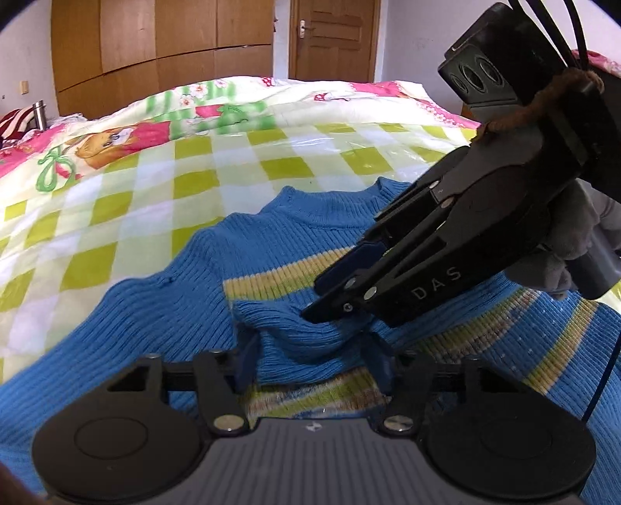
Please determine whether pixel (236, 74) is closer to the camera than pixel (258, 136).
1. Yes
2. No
2
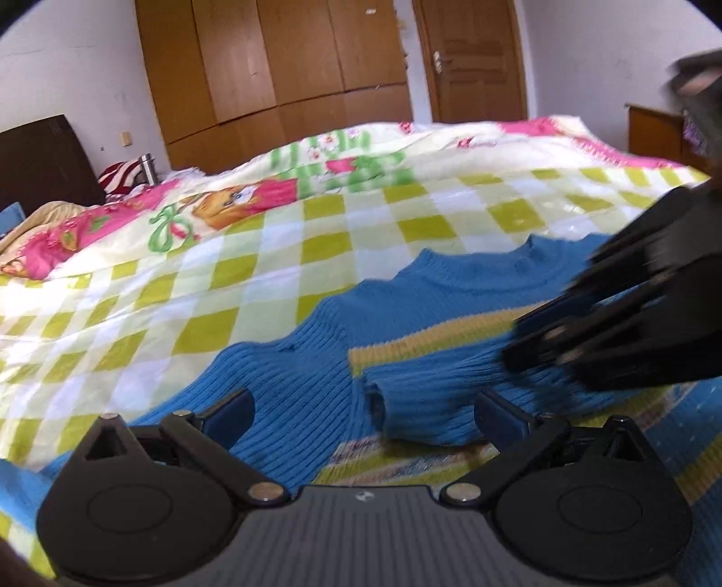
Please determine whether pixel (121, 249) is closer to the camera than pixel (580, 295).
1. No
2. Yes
1
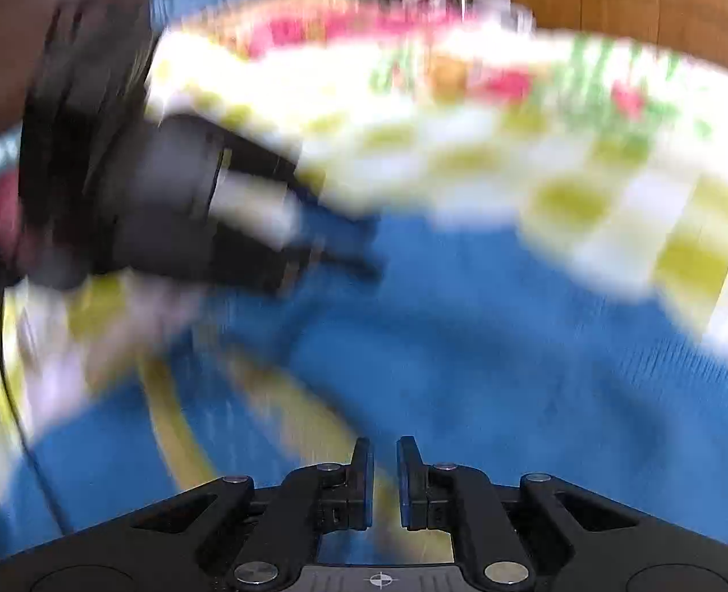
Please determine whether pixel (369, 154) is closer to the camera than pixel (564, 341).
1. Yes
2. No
2
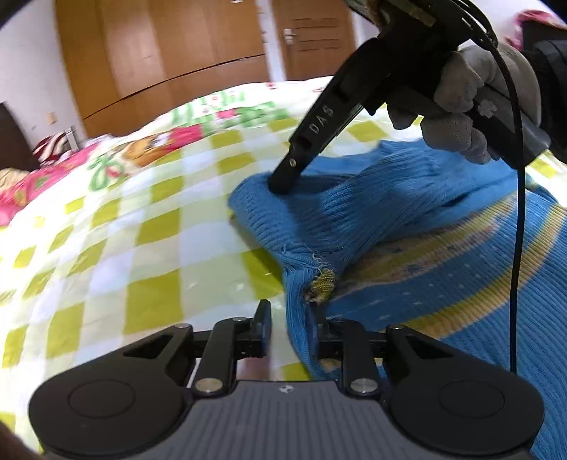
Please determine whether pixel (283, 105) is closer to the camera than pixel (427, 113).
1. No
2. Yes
1
